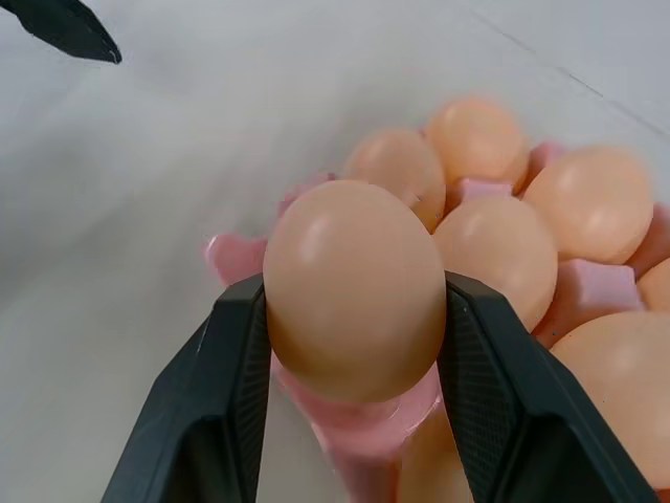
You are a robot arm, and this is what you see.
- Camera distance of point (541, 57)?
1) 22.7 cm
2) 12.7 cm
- 1
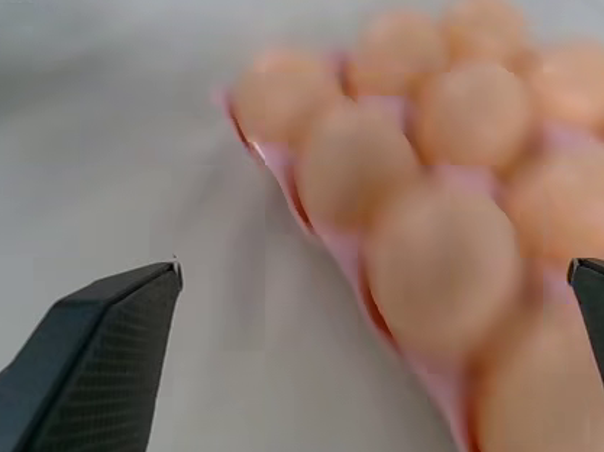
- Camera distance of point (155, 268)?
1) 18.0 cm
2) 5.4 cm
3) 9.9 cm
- 3
